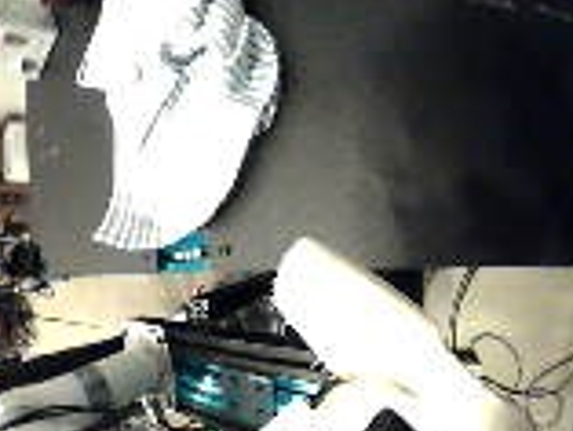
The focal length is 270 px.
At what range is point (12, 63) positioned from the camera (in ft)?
1.43

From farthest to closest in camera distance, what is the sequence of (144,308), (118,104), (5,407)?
(144,308), (118,104), (5,407)

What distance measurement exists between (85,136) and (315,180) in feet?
1.44

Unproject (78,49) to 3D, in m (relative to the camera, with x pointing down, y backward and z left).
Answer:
(-0.390, -0.443, 0.395)

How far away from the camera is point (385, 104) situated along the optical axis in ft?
0.78

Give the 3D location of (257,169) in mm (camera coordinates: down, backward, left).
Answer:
(-46, -284, 28)

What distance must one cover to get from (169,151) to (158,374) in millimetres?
395

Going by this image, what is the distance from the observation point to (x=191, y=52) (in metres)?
0.25

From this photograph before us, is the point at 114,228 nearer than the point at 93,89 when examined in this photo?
Yes

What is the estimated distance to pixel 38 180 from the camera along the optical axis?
0.54 m

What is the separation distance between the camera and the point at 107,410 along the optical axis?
0.27m

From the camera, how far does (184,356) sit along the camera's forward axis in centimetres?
40.9

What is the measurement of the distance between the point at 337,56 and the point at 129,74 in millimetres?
278

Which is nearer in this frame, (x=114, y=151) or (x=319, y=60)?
(x=319, y=60)

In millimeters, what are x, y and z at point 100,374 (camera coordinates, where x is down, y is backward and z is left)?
(254, -322, 289)

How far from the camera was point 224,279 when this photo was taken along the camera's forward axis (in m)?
1.26

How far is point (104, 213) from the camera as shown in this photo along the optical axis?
39.6 centimetres

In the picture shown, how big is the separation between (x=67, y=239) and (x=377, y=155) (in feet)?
1.92

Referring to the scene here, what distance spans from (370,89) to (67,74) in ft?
2.01

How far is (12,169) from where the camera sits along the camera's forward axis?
853 millimetres

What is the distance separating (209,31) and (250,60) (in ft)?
0.15

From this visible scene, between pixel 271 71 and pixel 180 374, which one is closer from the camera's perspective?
pixel 271 71

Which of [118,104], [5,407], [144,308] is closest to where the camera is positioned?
[5,407]
